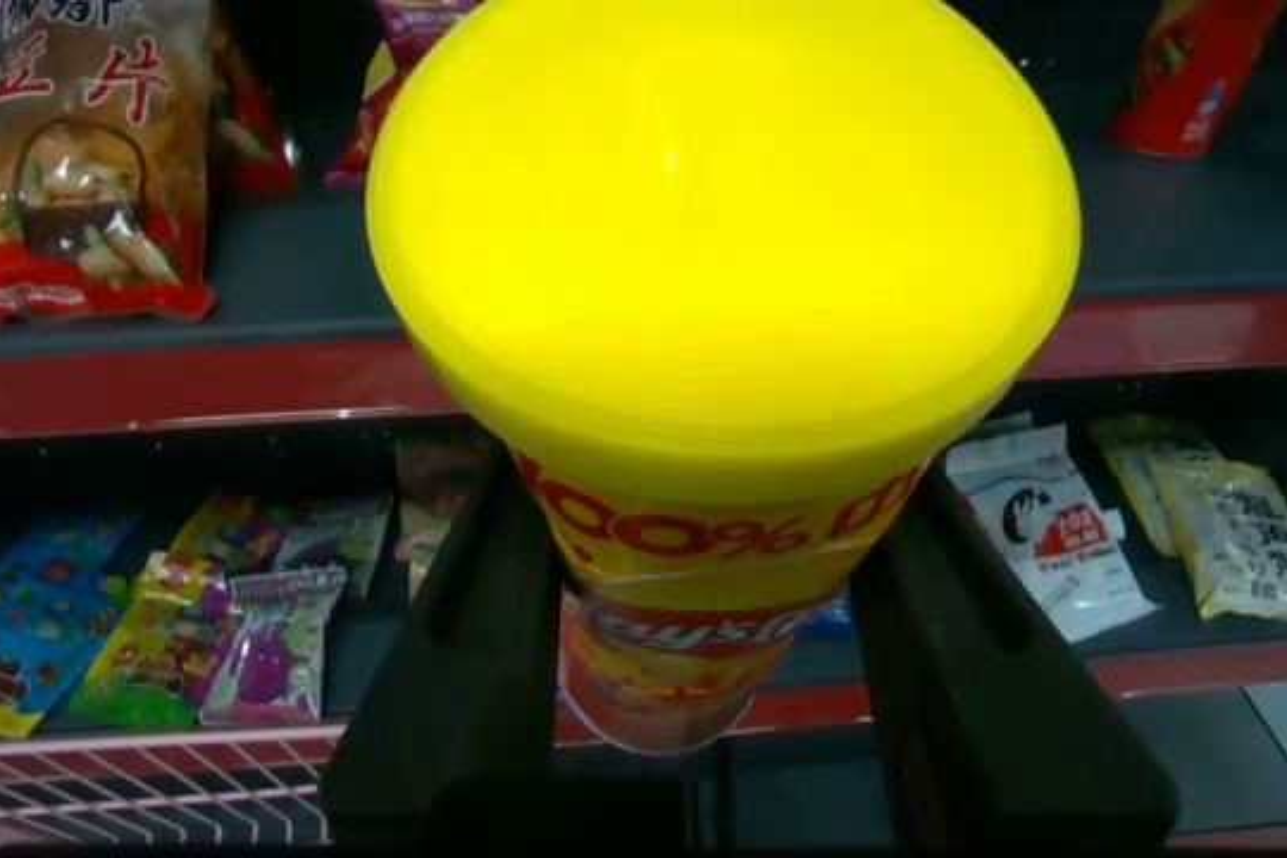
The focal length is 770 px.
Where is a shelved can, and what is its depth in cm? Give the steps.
Pixel: (1204, 75)
Edges: (1143, 42), (1241, 92)
Apparent span = √((1241 − 1143)² + (92 − 42)²) = 110 px
Real span ≈ 6.9 cm
Distance = focal length × real span / apparent span = 770 × 6.9 / 110 = 48.3 cm
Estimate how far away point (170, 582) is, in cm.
76.7
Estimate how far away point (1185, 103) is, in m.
0.503
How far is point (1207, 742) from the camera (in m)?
1.093
